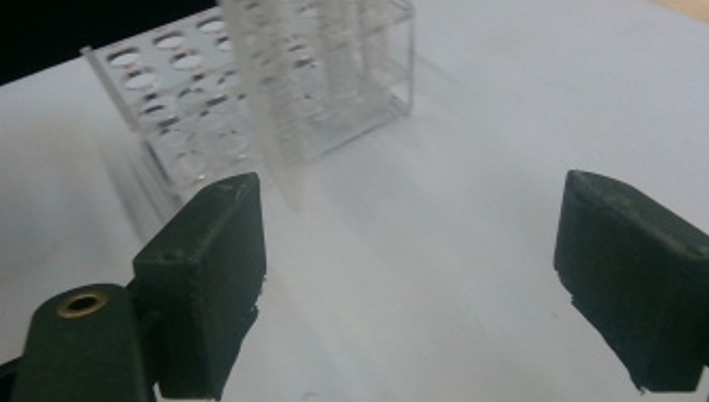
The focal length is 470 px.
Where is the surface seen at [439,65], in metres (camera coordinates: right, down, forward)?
(0.061, -0.097, 0.334)

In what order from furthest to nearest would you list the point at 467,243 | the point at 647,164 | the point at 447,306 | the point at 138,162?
1. the point at 138,162
2. the point at 647,164
3. the point at 467,243
4. the point at 447,306

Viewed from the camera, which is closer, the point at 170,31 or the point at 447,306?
the point at 447,306

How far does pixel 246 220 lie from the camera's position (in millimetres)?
91

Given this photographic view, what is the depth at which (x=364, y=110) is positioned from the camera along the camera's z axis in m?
0.279

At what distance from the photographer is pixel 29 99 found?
341 millimetres

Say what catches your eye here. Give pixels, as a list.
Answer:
- held tube [269, 102]
- clear plastic rack [168, 80]

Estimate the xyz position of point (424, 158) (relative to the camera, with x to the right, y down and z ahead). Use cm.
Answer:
(4.1, -2.5, 27.4)

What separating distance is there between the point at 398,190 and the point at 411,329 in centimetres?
8.3

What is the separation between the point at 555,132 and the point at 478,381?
0.165m

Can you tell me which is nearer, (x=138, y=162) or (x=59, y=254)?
(x=59, y=254)

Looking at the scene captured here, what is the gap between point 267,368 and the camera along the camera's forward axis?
0.199 meters

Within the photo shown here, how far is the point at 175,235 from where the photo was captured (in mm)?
77

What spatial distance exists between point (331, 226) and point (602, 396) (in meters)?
0.144

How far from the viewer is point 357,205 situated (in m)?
0.254

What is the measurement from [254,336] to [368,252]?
0.066 meters

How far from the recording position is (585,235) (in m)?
0.089

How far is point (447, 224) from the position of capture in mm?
241
